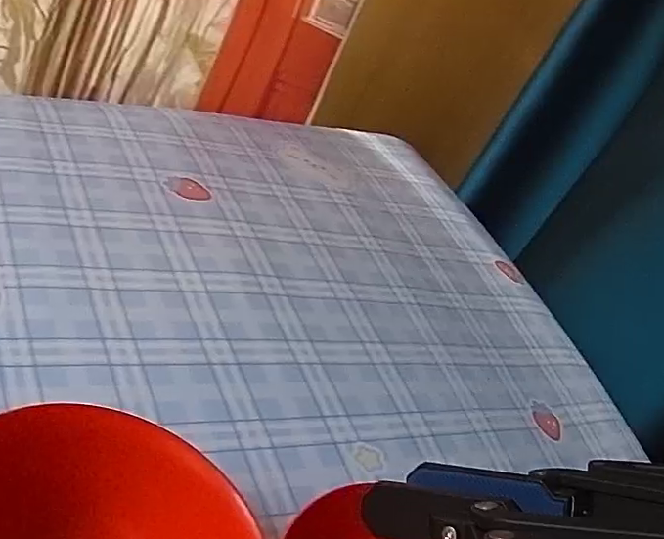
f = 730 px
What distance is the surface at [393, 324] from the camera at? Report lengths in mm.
422 millimetres.
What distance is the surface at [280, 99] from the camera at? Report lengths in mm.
604 millimetres.
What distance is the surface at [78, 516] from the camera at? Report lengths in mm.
209 millimetres.
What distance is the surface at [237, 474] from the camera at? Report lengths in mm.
284 millimetres.
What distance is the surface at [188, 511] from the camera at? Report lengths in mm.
213 millimetres.
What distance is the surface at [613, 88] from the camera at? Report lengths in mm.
679 millimetres.
